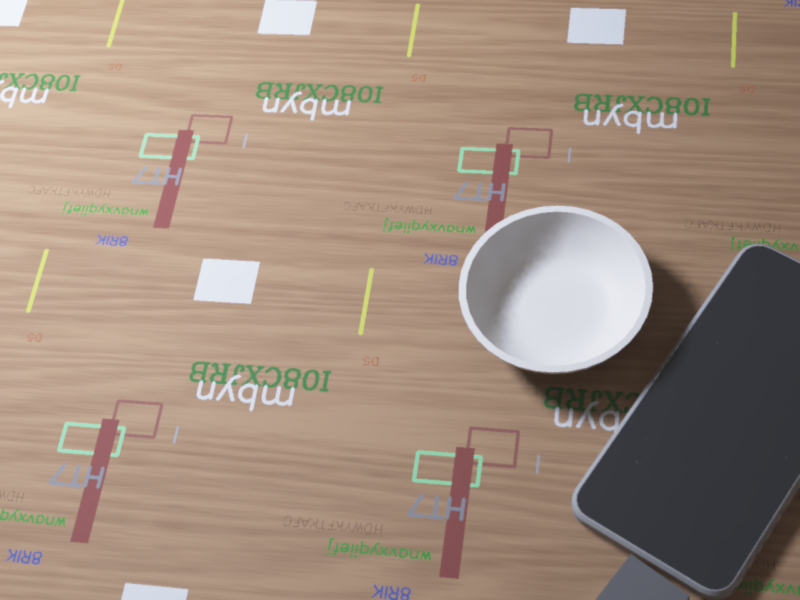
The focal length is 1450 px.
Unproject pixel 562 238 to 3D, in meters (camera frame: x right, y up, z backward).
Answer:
(0.072, 0.027, -0.641)

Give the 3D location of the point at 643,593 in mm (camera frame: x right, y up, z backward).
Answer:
(91, -109, -541)

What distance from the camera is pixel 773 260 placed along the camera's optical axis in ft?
2.053

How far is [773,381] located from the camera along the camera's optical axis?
0.597 meters

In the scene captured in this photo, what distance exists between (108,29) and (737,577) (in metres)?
0.420

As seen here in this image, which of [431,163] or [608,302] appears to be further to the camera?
[431,163]

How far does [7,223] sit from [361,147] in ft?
0.569

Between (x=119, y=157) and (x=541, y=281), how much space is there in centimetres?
21.9

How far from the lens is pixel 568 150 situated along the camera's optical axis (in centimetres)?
67.7

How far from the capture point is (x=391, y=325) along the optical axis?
2.106ft

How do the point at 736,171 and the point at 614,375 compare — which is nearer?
the point at 614,375

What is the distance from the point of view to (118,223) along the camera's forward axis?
68.8 cm

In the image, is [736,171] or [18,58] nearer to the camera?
[736,171]

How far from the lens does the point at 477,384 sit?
24.50 inches

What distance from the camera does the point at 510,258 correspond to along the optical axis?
0.641m

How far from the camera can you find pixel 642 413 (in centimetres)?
59.7

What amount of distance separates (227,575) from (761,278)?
10.14 inches
